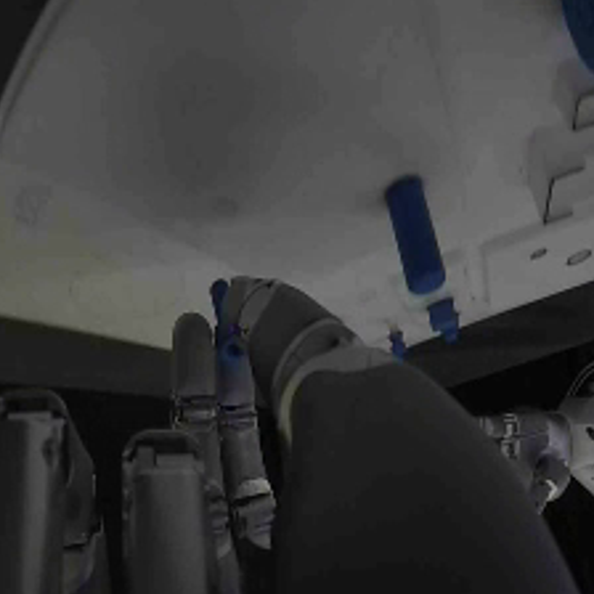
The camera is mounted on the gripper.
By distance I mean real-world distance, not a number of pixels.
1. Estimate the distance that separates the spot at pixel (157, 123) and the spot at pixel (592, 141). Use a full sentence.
The distance of the spot at pixel (157, 123) from the spot at pixel (592, 141) is about 16.6 centimetres.
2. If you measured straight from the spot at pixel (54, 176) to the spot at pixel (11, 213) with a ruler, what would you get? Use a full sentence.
The spot at pixel (54, 176) and the spot at pixel (11, 213) are 4.2 centimetres apart.
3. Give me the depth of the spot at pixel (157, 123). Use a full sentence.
From where the picture was taken, the spot at pixel (157, 123) is about 9.7 centimetres away.
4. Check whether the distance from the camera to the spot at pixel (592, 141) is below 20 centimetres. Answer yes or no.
Yes
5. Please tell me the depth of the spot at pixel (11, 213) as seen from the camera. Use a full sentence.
The distance from the camera to the spot at pixel (11, 213) is 11.7 centimetres.
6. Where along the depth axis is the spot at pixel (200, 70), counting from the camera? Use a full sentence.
The spot at pixel (200, 70) is at a depth of 8.8 centimetres.
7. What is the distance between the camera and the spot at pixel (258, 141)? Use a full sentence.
Looking through the camera, the spot at pixel (258, 141) is about 11.4 centimetres away.
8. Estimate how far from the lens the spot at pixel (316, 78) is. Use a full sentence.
Along the camera's viewing axis, the spot at pixel (316, 78) is 9.9 centimetres out.
